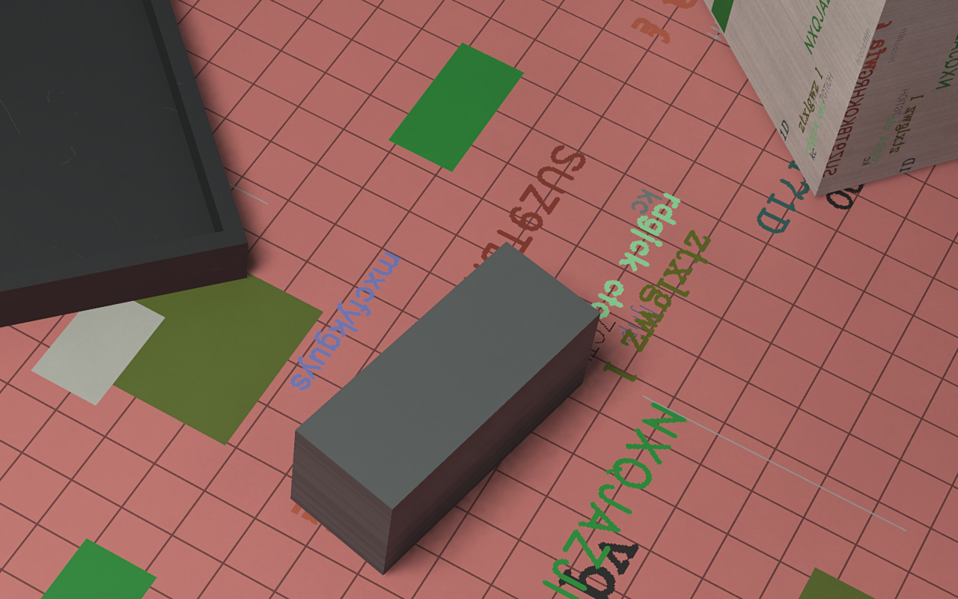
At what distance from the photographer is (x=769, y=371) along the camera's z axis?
1.631 ft

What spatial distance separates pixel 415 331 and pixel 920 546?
11.2 centimetres

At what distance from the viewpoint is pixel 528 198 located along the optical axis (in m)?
0.517

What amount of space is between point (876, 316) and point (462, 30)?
0.117 m

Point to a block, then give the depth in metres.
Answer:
[441, 406], 0.453 metres

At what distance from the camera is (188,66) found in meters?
0.512

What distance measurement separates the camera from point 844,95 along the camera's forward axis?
1.634 feet

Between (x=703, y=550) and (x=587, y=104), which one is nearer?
(x=703, y=550)

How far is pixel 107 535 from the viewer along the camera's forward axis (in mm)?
459

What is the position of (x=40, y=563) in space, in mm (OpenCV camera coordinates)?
(-85, 51, 454)

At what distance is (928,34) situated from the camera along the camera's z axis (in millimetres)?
487

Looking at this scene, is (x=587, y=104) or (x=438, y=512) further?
(x=587, y=104)

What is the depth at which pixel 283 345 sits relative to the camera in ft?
1.603

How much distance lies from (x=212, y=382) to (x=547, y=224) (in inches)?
3.29

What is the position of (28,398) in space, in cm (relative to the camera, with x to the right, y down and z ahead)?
(-9.1, 2.0, 47.5)

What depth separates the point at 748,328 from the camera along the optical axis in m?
0.503

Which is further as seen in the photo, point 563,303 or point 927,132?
point 927,132

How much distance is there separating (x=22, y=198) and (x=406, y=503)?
117 millimetres
